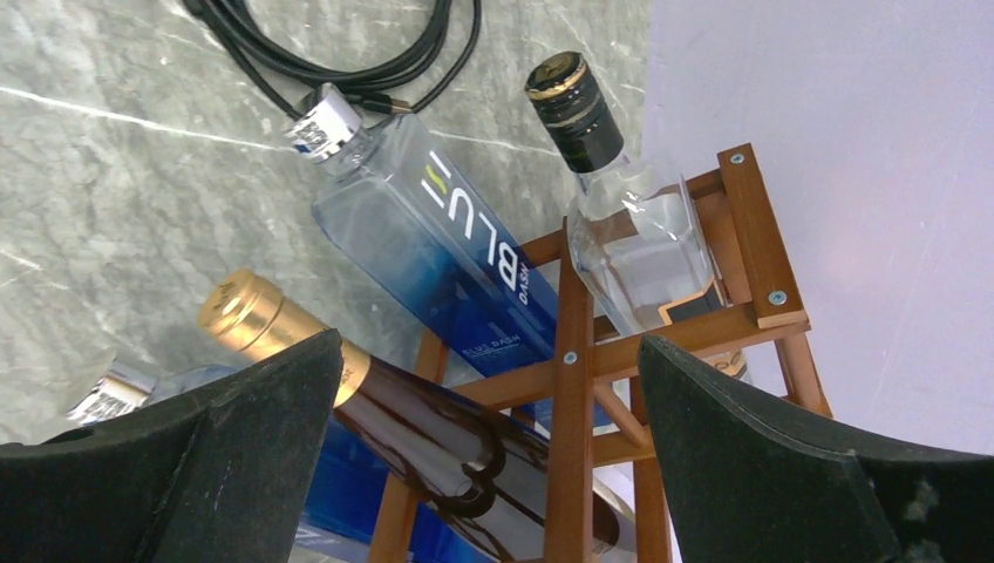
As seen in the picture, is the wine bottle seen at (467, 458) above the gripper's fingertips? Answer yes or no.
No.

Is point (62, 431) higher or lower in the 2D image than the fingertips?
Lower.

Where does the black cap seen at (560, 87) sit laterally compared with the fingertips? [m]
Right: 0.028 metres.

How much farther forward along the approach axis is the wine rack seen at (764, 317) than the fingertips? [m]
0.054 metres.

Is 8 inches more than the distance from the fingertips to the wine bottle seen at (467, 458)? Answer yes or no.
Yes.

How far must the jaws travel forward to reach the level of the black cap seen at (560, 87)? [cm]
11.3 centimetres.

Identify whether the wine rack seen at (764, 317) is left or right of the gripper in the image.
Right.

